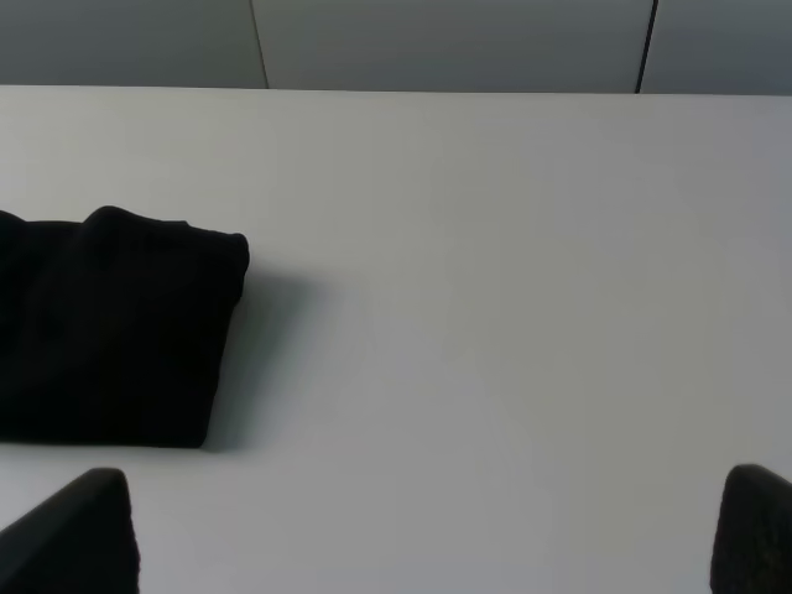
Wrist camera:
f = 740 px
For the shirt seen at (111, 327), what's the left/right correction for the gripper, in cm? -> Probably 16.7 cm to the left.
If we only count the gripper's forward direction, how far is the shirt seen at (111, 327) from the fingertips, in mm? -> About 298 mm, forward only.
